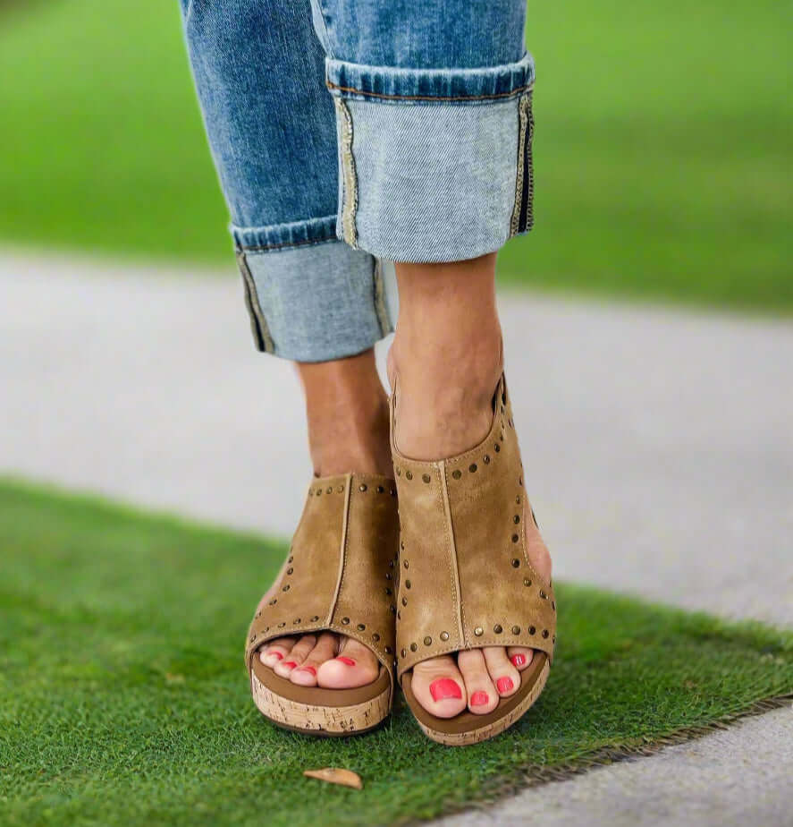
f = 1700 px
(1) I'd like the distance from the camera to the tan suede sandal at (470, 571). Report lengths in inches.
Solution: 44.1
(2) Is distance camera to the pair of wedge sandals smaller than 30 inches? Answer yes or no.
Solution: No.
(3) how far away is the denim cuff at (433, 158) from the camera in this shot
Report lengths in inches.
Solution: 40.3
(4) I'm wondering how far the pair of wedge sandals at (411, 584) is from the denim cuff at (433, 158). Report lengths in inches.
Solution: 11.4
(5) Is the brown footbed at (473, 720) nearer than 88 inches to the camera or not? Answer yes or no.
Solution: Yes.
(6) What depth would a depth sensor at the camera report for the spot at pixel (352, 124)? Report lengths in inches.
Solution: 41.0
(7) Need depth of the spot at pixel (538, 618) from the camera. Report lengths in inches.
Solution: 44.8
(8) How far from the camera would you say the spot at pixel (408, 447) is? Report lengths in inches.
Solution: 44.0
